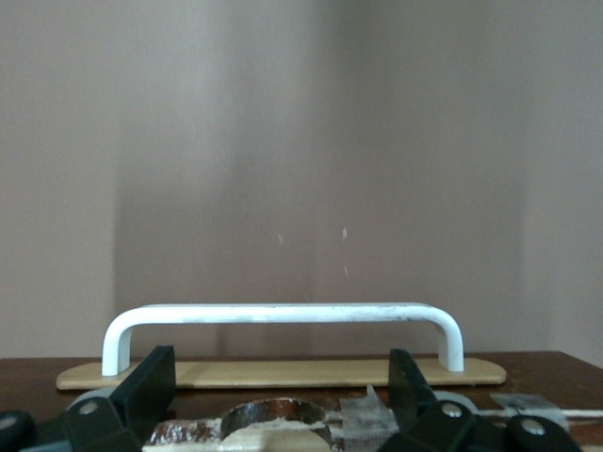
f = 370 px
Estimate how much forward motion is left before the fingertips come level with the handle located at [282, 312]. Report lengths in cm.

3.3 cm.

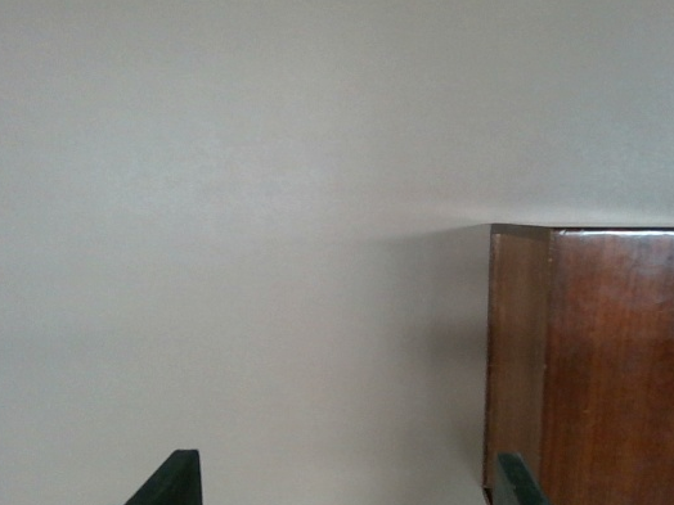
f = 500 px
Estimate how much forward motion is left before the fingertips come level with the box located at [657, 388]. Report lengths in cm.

24.4 cm.

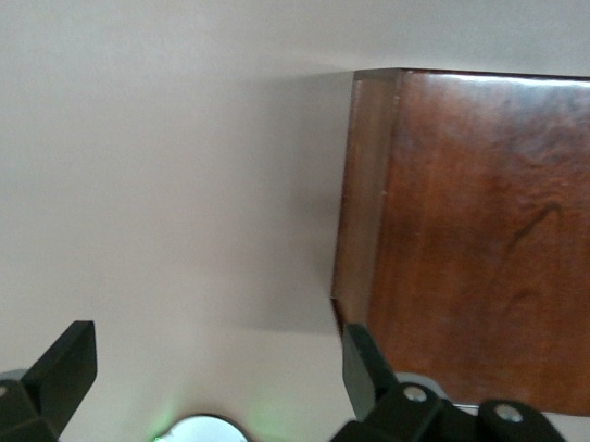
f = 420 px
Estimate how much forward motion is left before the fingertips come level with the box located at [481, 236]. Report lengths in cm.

23.5 cm.

